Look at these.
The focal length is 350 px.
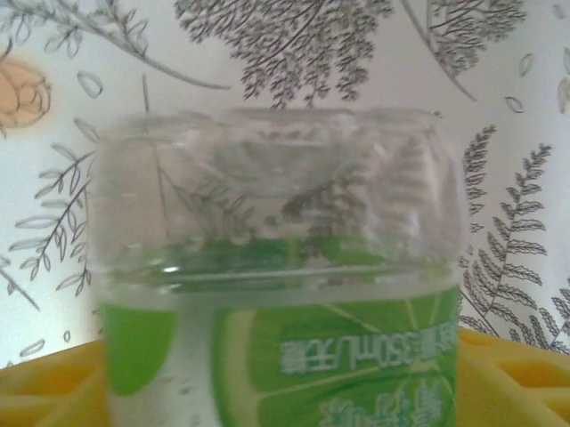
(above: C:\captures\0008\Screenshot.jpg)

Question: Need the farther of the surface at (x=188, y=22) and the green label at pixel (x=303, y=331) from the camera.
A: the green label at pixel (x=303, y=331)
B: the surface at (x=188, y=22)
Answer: B

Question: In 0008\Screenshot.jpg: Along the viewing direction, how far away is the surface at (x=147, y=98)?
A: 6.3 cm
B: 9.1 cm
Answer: B

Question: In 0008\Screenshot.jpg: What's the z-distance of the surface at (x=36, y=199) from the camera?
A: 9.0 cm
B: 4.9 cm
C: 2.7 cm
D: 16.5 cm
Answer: A

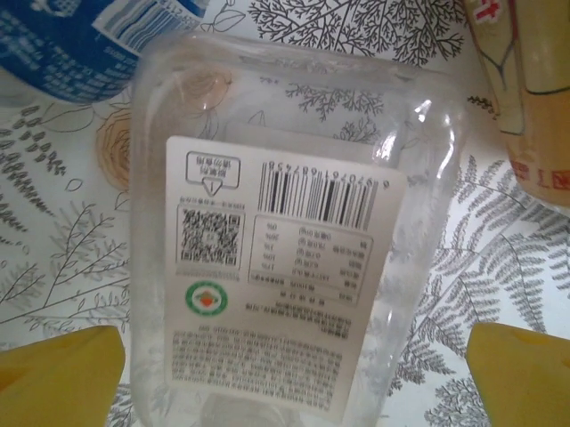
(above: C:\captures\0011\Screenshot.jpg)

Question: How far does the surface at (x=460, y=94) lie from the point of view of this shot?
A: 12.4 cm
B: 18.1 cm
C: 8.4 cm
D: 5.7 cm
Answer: A

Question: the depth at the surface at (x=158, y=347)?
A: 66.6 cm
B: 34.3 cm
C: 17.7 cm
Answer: C

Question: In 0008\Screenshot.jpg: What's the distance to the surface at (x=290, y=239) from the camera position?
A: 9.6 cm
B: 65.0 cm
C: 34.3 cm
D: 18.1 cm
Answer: A

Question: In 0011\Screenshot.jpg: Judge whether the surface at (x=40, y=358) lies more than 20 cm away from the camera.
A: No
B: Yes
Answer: A

